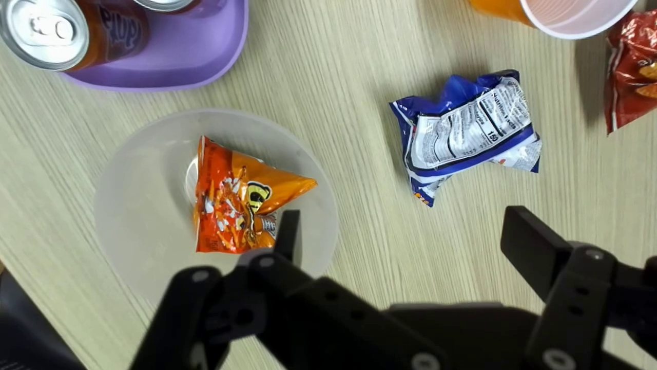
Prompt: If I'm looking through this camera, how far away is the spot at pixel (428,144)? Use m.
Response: Roughly 0.338 m.

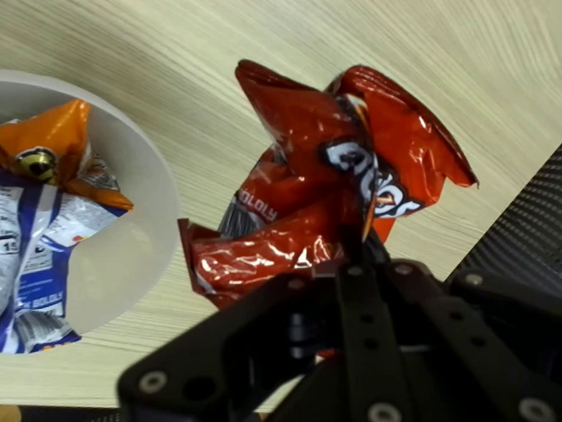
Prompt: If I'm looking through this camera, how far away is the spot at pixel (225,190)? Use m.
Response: Roughly 0.412 m.

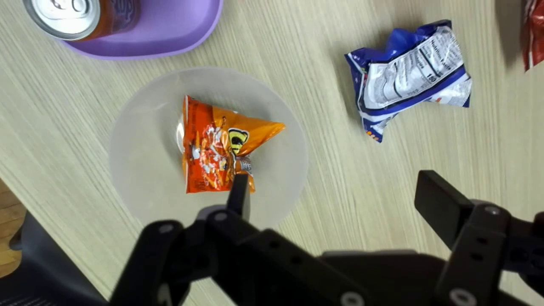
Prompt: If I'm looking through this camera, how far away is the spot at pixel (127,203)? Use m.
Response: Roughly 0.339 m.

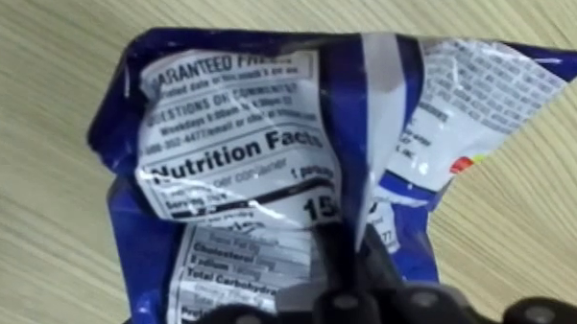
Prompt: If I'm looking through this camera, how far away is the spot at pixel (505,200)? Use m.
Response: Roughly 0.429 m.

